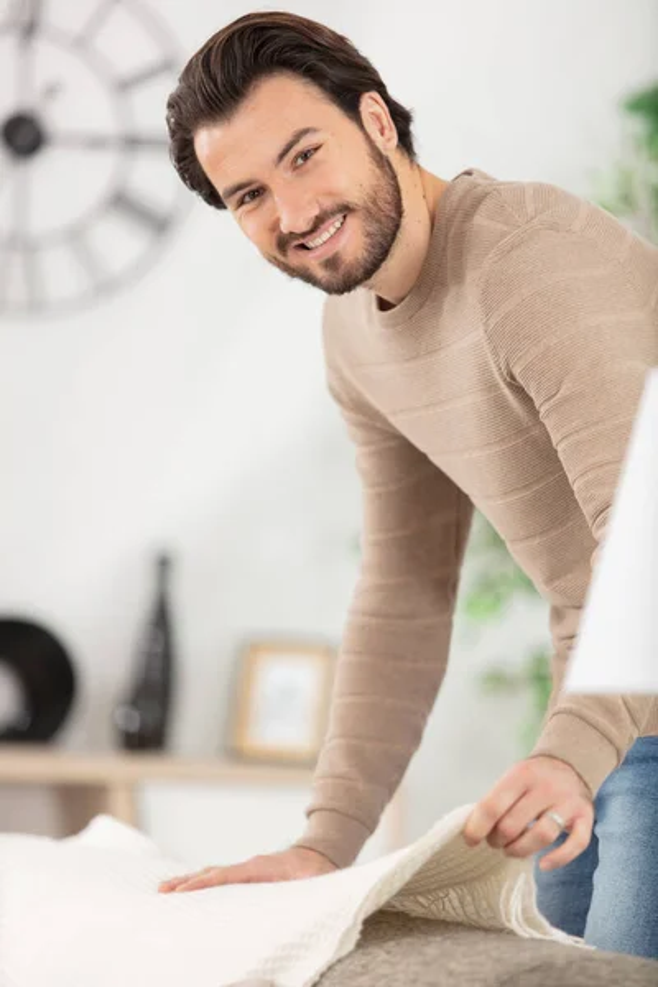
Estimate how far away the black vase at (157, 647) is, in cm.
484.0
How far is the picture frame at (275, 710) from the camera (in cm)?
487.7
